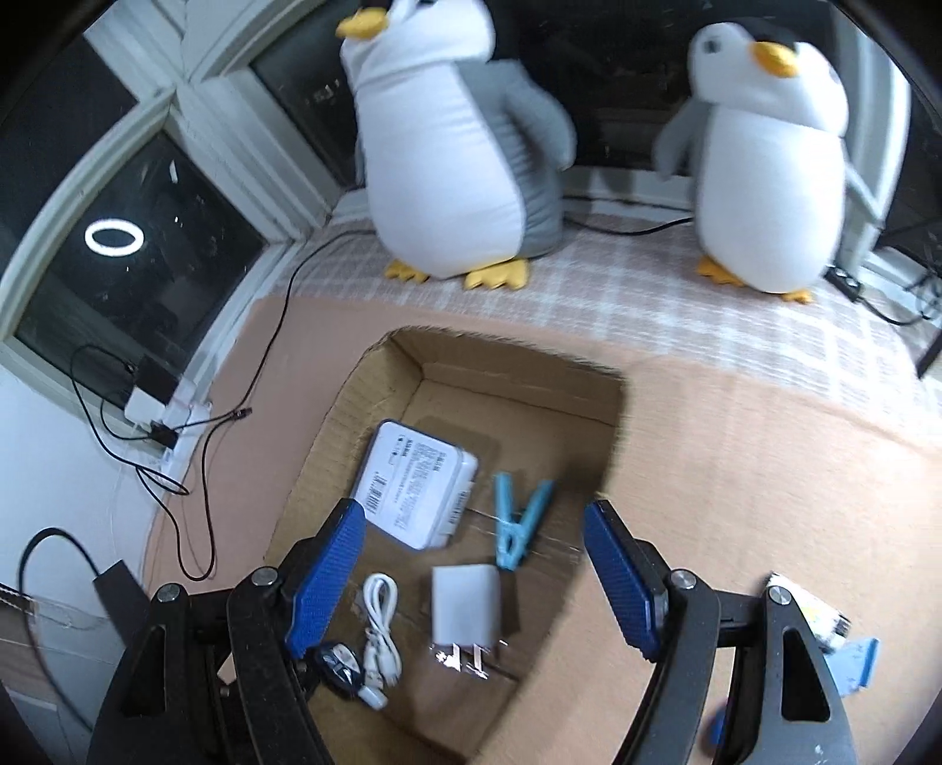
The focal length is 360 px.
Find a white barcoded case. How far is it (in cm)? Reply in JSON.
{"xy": [415, 482], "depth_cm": 21.2}
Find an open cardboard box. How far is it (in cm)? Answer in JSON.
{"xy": [518, 376], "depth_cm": 22.0}
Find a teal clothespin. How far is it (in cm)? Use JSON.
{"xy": [521, 524], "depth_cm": 19.3}
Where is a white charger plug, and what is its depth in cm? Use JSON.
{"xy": [464, 606], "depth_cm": 17.7}
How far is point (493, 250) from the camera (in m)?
0.28
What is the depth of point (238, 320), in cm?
46.4
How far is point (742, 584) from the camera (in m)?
0.15
